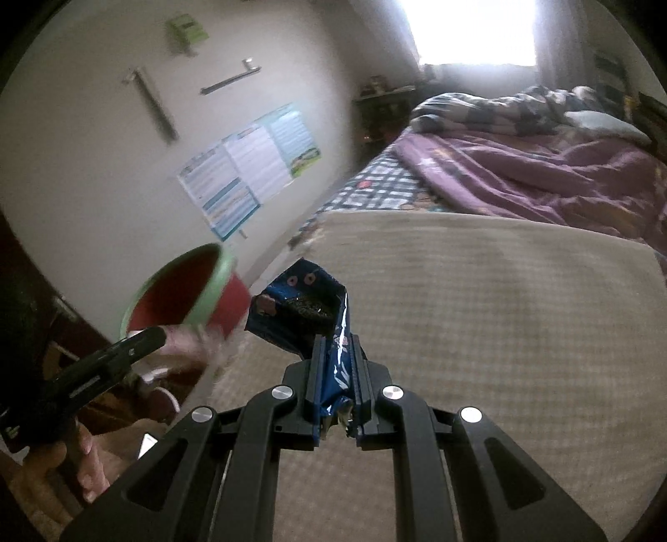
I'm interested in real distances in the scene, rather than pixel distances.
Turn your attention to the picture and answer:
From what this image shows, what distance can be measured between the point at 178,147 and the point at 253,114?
0.62m

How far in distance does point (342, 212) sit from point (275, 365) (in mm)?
262

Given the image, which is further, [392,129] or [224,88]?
[392,129]

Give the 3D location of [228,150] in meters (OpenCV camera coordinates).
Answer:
(-0.708, -0.878, 1.451)

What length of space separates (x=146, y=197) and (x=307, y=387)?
5.156ft

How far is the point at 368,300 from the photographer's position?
268mm

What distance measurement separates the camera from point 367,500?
0.14 metres

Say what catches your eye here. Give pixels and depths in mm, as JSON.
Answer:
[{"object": "red bin", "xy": [184, 292], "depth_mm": 437}, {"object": "rumpled purple quilt", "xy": [521, 175], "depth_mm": 745}]

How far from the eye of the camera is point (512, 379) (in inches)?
6.16

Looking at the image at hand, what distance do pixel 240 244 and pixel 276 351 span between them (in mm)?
1595

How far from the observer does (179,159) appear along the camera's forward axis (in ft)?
3.98

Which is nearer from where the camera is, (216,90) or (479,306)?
(479,306)

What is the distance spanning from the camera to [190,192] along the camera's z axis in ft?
4.38

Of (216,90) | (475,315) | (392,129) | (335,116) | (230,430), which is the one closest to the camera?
(230,430)

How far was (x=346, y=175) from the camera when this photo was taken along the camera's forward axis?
2416 mm

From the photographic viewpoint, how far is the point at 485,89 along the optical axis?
5.343ft

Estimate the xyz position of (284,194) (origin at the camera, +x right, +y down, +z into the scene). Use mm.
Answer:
(-389, -682, 1907)

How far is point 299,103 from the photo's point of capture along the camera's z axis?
1.77 metres
